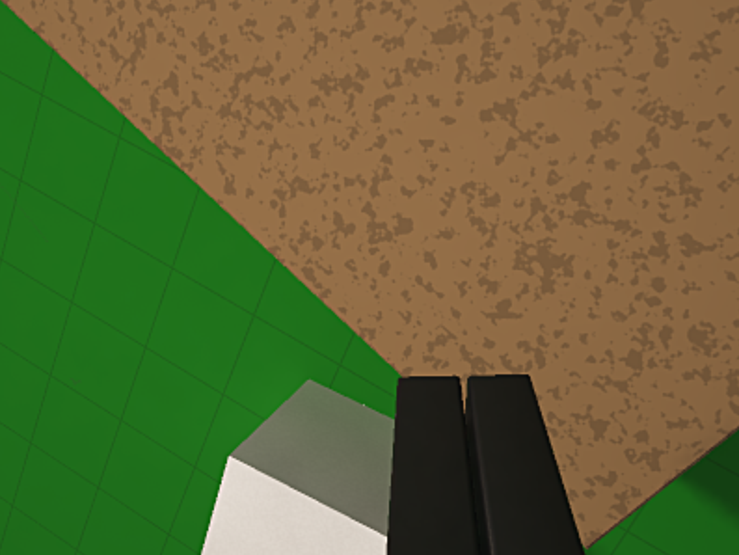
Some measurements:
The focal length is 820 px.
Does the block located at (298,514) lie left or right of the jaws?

Left

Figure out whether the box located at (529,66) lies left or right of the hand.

Right

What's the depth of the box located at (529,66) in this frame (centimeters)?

14.1 centimeters

